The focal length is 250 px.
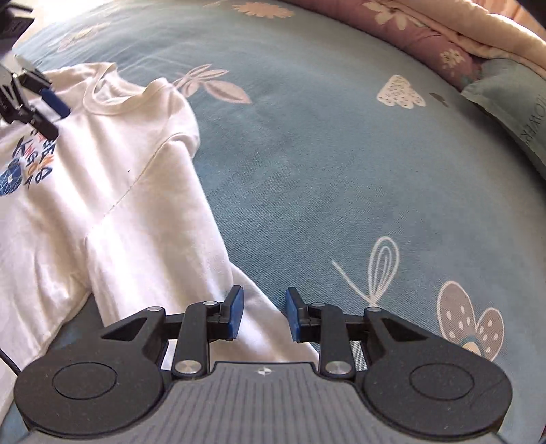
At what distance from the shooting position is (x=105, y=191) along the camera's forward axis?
0.534ft

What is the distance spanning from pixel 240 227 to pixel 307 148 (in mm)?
102

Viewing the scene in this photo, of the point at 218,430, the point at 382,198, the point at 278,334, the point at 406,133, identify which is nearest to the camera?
the point at 218,430

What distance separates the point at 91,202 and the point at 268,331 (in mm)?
154

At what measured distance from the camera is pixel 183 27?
0.346m

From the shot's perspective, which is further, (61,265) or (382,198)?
(382,198)

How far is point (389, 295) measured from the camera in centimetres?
17.4

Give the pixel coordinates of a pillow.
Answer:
(512, 102)

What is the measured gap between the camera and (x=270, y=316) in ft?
0.465

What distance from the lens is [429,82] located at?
34.8cm

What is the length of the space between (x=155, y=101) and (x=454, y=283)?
1.146 feet

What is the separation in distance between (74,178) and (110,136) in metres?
0.059

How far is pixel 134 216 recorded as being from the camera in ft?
0.498

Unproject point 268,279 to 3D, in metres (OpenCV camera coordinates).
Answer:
(0.003, 0.031, 0.171)

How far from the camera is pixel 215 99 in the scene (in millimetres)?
244

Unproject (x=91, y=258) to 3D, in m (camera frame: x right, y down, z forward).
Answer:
(-0.104, 0.014, 0.128)

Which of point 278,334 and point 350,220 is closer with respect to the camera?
point 278,334

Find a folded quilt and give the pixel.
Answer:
(426, 30)

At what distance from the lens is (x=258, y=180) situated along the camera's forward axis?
20.4 centimetres
